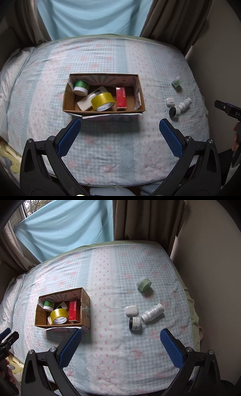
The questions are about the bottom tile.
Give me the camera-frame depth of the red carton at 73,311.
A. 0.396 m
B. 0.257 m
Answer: A
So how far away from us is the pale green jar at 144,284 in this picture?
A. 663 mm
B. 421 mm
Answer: B
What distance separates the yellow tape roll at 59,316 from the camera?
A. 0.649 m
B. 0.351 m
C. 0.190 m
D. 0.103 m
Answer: B
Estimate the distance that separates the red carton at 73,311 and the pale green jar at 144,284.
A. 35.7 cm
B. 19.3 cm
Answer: A
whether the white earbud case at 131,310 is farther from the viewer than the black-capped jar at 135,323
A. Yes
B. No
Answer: A
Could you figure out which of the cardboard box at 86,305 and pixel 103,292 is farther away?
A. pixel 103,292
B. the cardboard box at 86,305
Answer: A
